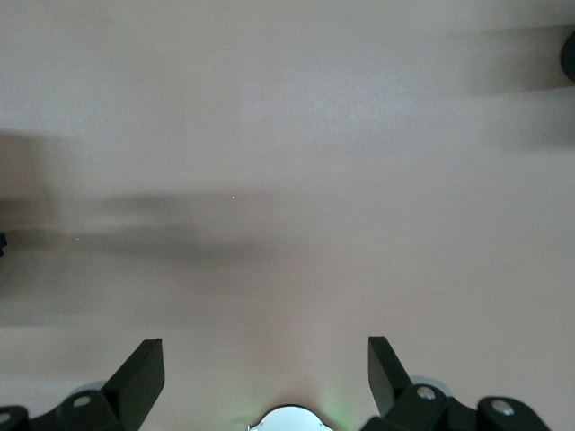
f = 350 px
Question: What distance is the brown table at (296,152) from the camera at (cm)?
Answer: 62

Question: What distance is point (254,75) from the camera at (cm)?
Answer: 59

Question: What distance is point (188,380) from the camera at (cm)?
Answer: 73

